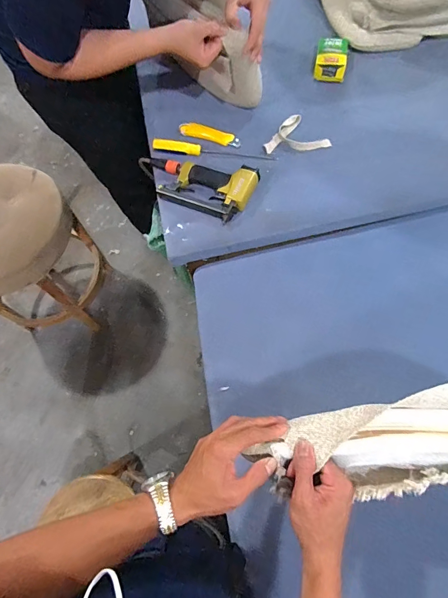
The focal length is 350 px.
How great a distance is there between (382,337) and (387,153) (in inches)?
17.34

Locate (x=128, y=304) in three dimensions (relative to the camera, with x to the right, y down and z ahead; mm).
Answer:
(-430, 26, 1583)

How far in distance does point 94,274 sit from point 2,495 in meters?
0.888

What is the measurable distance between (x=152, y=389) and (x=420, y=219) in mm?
1116

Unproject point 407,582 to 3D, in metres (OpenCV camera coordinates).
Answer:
(0.271, 0.418, 0.518)

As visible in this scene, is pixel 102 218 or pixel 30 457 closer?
pixel 30 457

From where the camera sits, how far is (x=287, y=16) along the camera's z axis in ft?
3.266

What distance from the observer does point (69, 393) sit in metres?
1.448

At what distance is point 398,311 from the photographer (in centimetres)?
68.9

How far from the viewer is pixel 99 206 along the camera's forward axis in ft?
5.938

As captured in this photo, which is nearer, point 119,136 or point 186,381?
point 119,136

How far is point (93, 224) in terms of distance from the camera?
5.907 ft

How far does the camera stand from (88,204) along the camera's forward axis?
1818 mm

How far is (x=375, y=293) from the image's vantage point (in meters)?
0.702

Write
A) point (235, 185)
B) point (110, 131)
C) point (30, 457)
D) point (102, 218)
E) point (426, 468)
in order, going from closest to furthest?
1. point (426, 468)
2. point (235, 185)
3. point (110, 131)
4. point (30, 457)
5. point (102, 218)

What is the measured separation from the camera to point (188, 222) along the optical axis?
76.6 centimetres

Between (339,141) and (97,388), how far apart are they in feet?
4.134

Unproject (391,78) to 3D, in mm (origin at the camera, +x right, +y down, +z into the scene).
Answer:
(431, -568, 901)

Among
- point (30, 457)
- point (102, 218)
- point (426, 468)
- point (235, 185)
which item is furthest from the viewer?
point (102, 218)

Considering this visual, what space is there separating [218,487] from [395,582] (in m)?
0.359

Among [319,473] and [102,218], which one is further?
[102,218]

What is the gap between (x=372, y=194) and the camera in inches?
30.92

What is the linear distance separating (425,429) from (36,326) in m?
1.560
